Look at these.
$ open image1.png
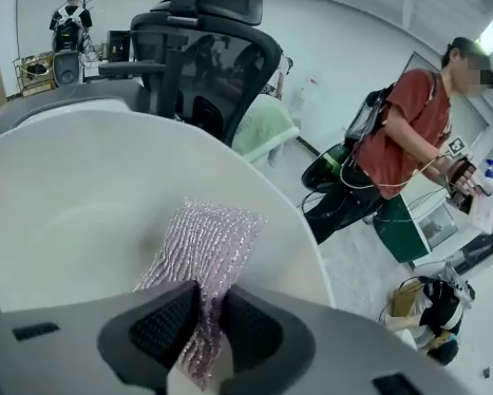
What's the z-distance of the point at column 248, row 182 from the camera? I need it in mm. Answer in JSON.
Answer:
{"answer_mm": 132}
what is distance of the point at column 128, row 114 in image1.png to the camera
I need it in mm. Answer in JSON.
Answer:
{"answer_mm": 113}
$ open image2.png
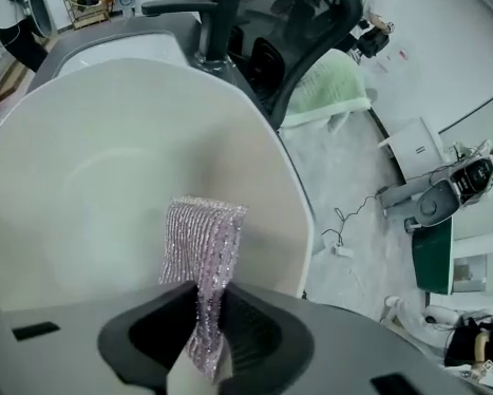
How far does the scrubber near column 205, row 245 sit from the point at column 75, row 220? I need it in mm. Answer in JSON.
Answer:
{"answer_mm": 156}
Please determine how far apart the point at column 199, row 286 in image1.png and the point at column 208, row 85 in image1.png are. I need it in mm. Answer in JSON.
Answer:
{"answer_mm": 578}
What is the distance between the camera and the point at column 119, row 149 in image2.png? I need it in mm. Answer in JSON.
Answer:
{"answer_mm": 142}
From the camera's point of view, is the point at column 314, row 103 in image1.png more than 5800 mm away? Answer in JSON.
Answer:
{"answer": false}
